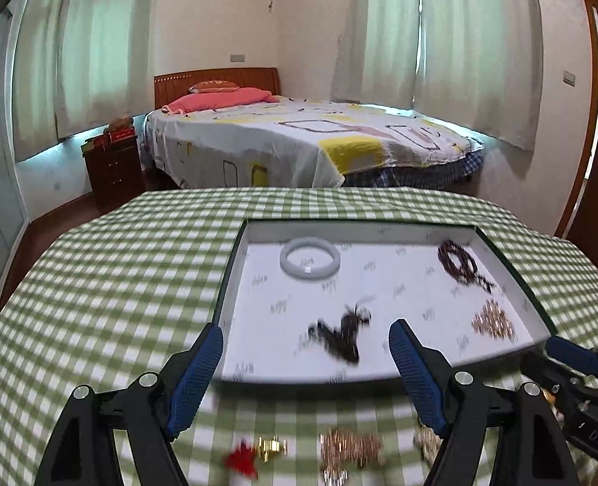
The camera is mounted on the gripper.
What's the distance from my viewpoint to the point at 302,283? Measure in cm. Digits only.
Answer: 27.3
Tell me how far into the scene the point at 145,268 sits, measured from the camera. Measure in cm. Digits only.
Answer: 29.0
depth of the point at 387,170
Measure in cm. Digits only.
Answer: 70.2
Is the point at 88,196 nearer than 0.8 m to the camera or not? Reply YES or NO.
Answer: NO.
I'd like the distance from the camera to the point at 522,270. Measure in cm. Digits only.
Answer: 29.5
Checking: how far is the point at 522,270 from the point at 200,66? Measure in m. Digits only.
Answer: 2.763
